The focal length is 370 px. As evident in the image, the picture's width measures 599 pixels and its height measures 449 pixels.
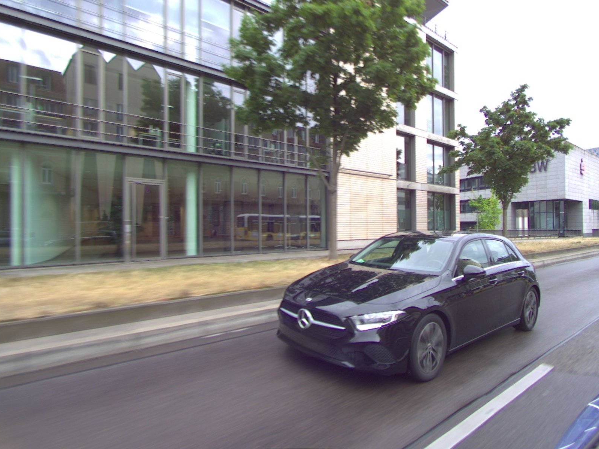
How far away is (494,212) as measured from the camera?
160 feet

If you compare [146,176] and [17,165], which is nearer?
[17,165]

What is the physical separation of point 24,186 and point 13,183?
31 cm

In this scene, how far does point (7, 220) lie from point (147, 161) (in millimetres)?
4880

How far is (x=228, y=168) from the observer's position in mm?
16670

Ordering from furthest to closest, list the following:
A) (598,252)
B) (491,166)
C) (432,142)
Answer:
(432,142) > (491,166) > (598,252)

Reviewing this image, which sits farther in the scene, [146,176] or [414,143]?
[414,143]

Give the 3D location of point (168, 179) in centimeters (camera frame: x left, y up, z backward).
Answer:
(627, 209, -1780)

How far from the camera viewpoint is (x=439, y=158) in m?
28.8

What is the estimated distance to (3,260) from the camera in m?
11.5

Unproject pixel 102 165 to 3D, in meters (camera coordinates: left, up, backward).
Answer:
(7.64, 2.18, -14.41)

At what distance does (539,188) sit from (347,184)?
144ft

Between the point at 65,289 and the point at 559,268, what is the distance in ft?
46.3

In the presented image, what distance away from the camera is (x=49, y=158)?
13285 mm

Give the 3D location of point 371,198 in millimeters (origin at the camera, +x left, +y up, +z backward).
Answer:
(-4286, 1475, -22160)

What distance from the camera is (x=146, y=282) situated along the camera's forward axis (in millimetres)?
6583

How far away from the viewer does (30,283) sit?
7034mm

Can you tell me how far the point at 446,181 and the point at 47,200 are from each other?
25.7 m

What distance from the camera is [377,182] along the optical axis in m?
22.6

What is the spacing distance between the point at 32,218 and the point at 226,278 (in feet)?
29.1

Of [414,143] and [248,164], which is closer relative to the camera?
[248,164]

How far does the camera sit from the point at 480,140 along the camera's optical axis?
21.4 m

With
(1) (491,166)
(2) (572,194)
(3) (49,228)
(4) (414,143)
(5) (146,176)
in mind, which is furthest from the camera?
(2) (572,194)
